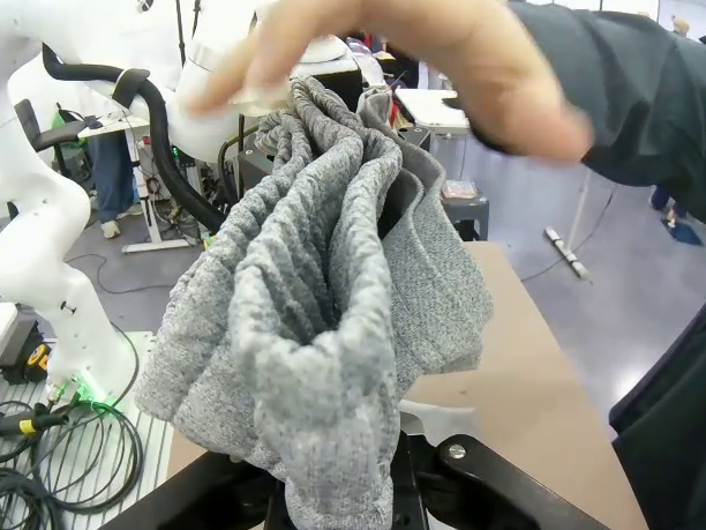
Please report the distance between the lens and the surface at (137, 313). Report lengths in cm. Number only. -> 187.5
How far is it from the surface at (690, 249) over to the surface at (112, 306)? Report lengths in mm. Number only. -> 3676
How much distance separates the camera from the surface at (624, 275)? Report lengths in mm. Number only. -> 2099
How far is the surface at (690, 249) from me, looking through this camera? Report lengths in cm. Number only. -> 228.8
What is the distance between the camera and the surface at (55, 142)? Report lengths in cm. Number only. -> 215.1
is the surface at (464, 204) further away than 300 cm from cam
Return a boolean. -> false
